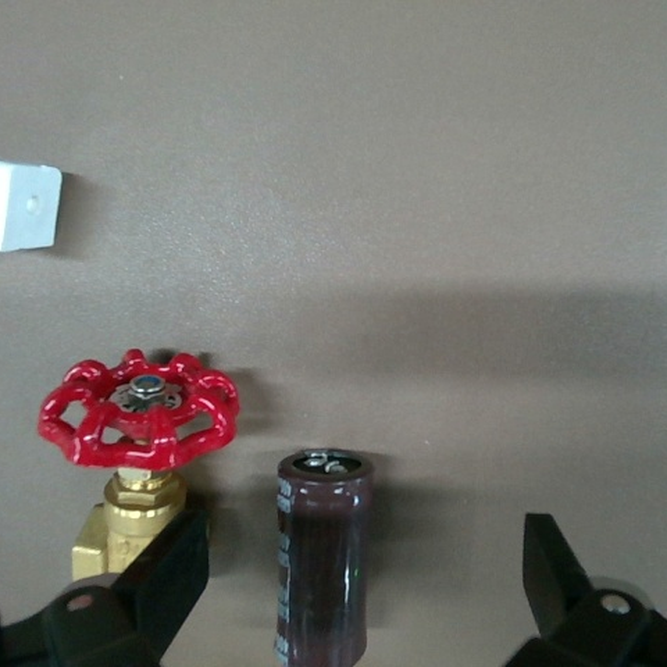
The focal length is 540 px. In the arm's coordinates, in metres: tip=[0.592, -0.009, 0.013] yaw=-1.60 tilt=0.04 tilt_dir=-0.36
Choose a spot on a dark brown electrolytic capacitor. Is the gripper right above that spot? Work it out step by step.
Dark brown electrolytic capacitor: at (323, 556)
Going straight down, the gripper lands at: (365, 543)
Error right in the picture ≈ -0.011 m
Error up in the picture ≈ 0.000 m
Picture right, in the arm's axes = (cos(yaw), sin(yaw)) = (cos(-1.60), sin(-1.60)) = (-0.029, -1.000)
Picture up, in the arm's axes = (-sin(yaw), cos(yaw)) = (1.000, -0.029)
Move = error right × picture right + error up × picture up = -0.011 × (-0.029, -1.000) + 0.000 × (1.000, -0.029) = (0.000, 0.011) m
New position = tip + move = (0.592, -0.009) + (0.000, 0.011) = (0.592, 0.002) m
Length of the move = √(0.000² + 0.011²) = 0.011 m
Lined up (within 0.02 m)? 0.011 < 0.02, so yes
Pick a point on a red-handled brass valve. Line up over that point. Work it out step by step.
Red-handled brass valve: at (136, 413)
Going straight down, the gripper lands at: (365, 543)
Error right in the picture ≈ -0.057 m
Error up in the picture ≈ 0.045 m
Picture right, in the arm's axes = (cos(yaw), sin(yaw)) = (cos(-1.60), sin(-1.60)) = (-0.029, -1.000)
Picture up, in the arm's axes = (-sin(yaw), cos(yaw)) = (1.000, -0.029)
Move = error right × picture right + error up × picture up = -0.057 × (-0.029, -1.000) + 0.045 × (1.000, -0.029) = (0.047, 0.056) m
New position = tip + move = (0.592, -0.009) + (0.047, 0.056) = (0.639, 0.047) m
Length of the move = √(0.047² + 0.056²) = 0.073 m
Lined up before the move (within 0.02 m)? 0.073 ≥ 0.02, so no
